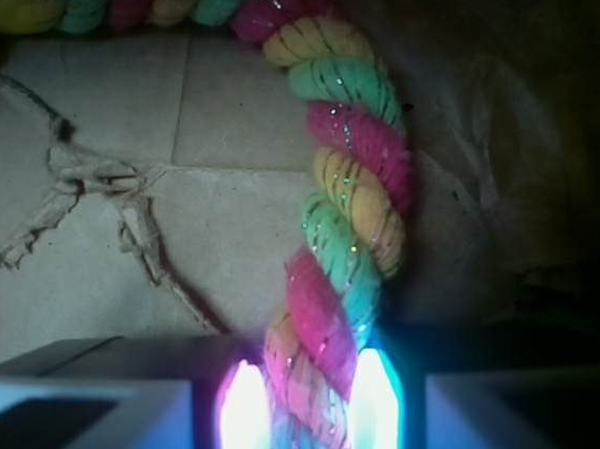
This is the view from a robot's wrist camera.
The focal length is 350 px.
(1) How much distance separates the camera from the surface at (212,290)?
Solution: 70 mm.
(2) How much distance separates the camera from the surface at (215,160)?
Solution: 76 mm.
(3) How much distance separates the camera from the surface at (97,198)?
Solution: 76 mm.
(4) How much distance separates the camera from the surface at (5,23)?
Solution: 76 mm.
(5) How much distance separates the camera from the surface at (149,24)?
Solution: 86 mm.
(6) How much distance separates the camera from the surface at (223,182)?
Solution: 75 mm.
